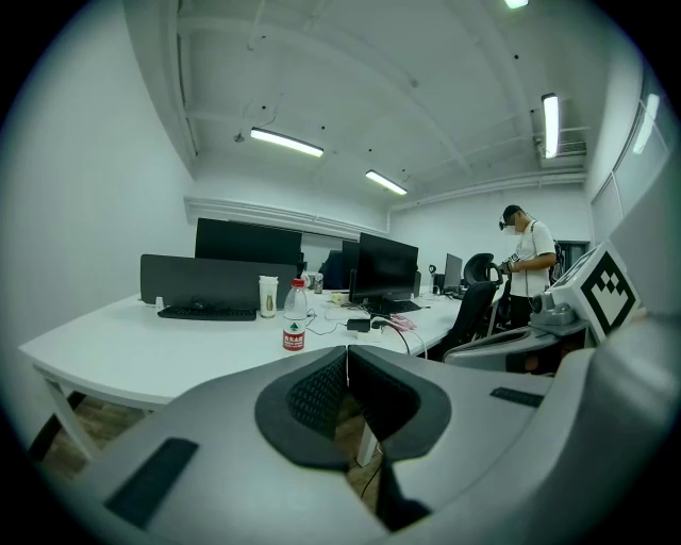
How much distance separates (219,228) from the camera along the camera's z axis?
74.5cm

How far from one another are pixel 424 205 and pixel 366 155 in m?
1.923

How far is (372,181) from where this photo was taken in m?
3.812

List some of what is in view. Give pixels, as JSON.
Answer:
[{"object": "person", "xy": [527, 266]}]

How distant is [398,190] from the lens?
3229mm

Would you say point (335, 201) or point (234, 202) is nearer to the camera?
point (234, 202)

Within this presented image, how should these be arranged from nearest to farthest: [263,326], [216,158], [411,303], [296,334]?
1. [296,334]
2. [263,326]
3. [411,303]
4. [216,158]

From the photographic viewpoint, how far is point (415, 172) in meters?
3.234

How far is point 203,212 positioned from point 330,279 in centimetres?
284.6

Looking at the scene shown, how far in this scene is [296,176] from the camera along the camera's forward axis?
3255 millimetres

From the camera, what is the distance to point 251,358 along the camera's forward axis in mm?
386

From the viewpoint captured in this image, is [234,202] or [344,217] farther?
[344,217]

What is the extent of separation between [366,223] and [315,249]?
1575 millimetres

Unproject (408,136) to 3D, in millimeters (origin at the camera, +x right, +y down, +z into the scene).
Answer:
(1156, -2392, 2267)

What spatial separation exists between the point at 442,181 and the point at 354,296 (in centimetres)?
403.2

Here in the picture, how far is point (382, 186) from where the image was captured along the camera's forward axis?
3.998m

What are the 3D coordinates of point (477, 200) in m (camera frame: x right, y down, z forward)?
(2.824, -1.474, 2.654)

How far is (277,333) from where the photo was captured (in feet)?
1.881
